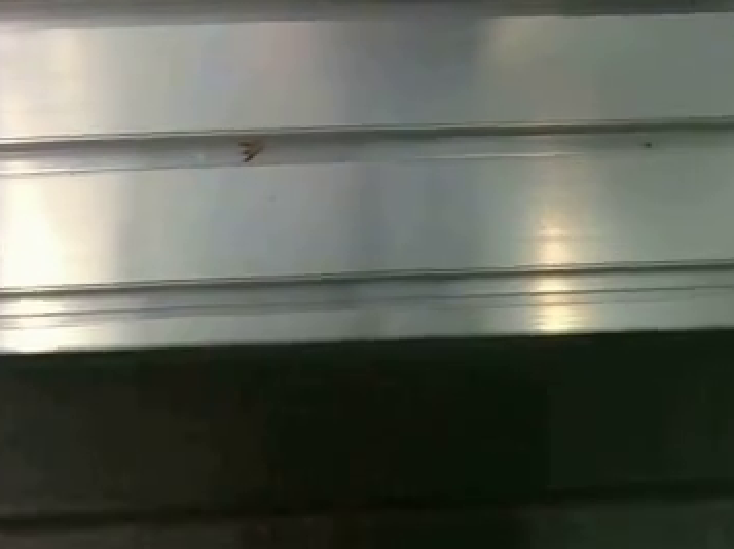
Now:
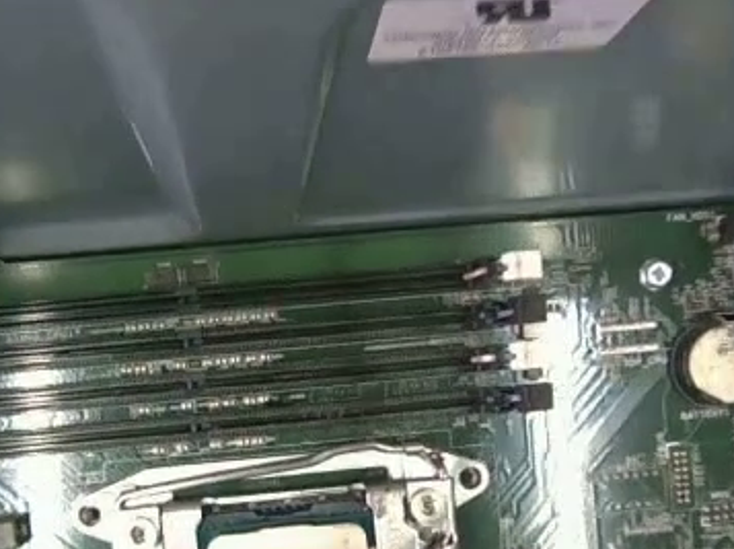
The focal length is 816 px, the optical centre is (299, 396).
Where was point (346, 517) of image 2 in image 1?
out of view
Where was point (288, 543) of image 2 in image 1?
out of view
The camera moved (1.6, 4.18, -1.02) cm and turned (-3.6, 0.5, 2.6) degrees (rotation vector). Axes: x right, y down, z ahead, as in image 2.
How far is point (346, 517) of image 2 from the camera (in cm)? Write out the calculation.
Same point in image 1: out of view, so can't triangulate
Depth ≈ 19.7 cm
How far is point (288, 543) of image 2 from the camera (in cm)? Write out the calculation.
Same point in image 1: out of view, so can't triangulate
Depth ≈ 19.5 cm
